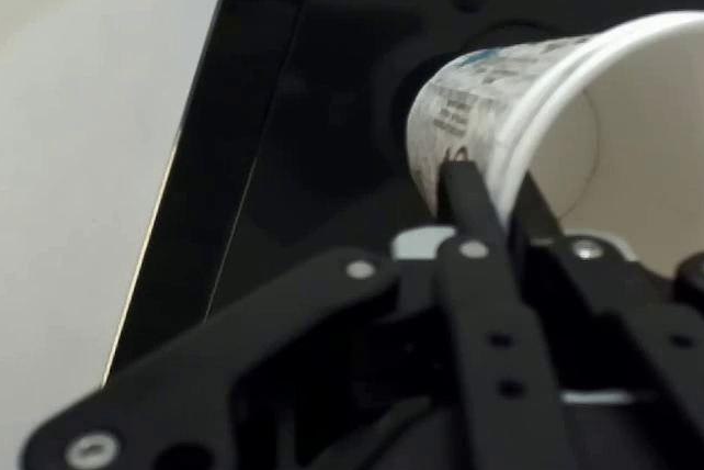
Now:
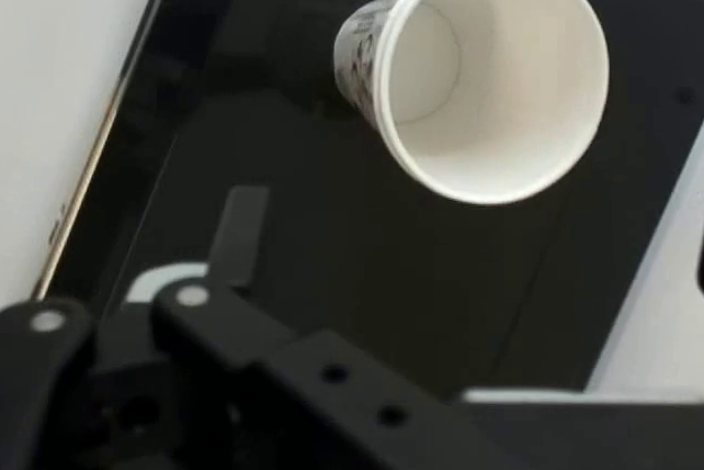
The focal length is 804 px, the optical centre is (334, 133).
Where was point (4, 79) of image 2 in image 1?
[104, 153]
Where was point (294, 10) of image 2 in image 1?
[367, 81]
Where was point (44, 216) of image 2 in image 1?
hidden
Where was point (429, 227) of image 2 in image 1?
hidden
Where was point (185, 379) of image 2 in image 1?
on the gripper
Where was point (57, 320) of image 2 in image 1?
on the gripper
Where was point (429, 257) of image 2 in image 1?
hidden
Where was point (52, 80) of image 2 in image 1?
[152, 151]
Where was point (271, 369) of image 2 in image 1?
on the gripper
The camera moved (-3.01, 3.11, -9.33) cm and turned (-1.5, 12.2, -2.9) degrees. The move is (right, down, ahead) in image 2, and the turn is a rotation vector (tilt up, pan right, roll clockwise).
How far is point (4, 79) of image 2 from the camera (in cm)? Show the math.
Same point in image 1: (104, 153)
Lens distortion: small
Corrected for the turn = (104, 153) rotated by (1.5, -12.2, 2.9) degrees = (-97, 115)
Parallax in x = -97 - 4 = -101 px
Pixels from centre = -97 - 334 = -431 px
Depth = (focal length · move right - pixels from centre · move ahead) / parallax = (804 · (-3.01) - (-431) · (-9.33)) / (-101) = (-2420.04 - 4021.23) / (-101) = -6441.27 / (-101) = 63.8 cm
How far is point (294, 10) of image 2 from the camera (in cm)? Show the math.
Same point in image 1: (367, 81)
Lens distortion: small
Corrected for the turn = (367, 81) rotated by (1.5, -12.2, 2.9) degrees = (198, 56)
Parallax in x = 198 - 294 = -96 px
Pixels from centre = 198 - 334 = -136 px
Depth = (focal length · move right - pixels from centre · move ahead) / parallax = (804 · (-3.01) - (-136) · (-9.33)) / (-96) = (-2420.04 - 1268.88) / (-96) = -3688.92 / (-96) = 38.4 cm
